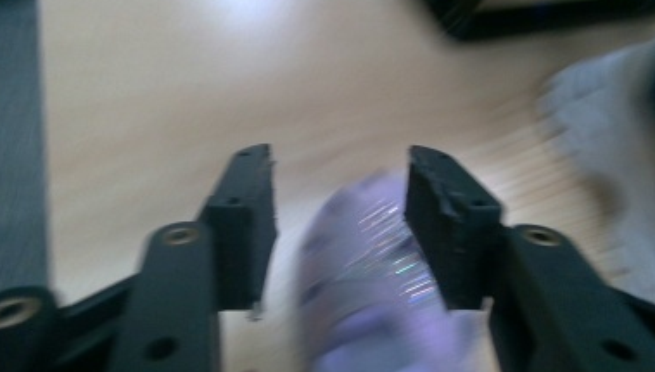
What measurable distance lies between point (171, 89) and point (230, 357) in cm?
12.8

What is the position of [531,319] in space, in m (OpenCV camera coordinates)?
(0.033, 0.022, 0.062)

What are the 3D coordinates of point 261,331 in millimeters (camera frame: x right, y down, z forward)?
(-26, 57, 146)

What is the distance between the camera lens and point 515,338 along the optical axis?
6.9cm

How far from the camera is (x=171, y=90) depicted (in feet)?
0.605

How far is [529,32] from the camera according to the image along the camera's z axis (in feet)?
0.877

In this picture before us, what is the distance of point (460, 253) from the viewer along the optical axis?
0.081 metres

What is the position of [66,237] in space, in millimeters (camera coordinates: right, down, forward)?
(-104, 21, 145)

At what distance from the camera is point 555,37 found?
271 millimetres

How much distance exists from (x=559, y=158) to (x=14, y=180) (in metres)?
0.926

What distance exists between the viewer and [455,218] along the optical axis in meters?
0.080

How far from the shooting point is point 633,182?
0.217m

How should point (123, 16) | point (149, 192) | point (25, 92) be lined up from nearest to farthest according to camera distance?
point (149, 192), point (123, 16), point (25, 92)

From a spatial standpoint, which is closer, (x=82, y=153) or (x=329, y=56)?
(x=82, y=153)

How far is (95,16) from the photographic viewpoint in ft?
0.638

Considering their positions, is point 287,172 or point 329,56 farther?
point 329,56

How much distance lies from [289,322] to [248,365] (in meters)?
0.022

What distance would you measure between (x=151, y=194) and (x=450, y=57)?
19.2 centimetres

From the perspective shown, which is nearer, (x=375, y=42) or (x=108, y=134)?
(x=108, y=134)

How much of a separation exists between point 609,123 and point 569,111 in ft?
0.074

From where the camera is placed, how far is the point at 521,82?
9.52 inches

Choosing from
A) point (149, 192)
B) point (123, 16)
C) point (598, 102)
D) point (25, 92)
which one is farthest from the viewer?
point (25, 92)

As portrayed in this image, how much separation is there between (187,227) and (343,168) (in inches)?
4.59
